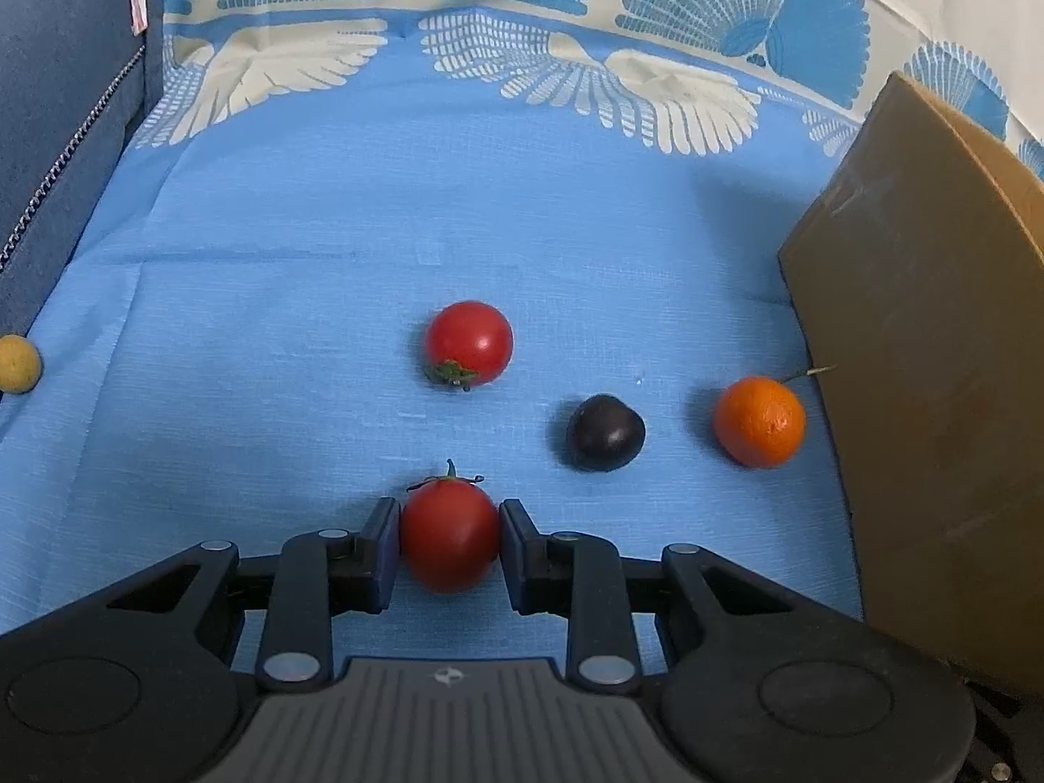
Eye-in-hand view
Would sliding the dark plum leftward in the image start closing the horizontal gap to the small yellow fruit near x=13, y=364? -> yes
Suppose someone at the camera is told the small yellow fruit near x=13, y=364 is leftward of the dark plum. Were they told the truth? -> yes
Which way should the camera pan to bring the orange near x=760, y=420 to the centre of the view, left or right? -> right
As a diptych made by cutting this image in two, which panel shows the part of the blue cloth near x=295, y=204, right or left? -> left
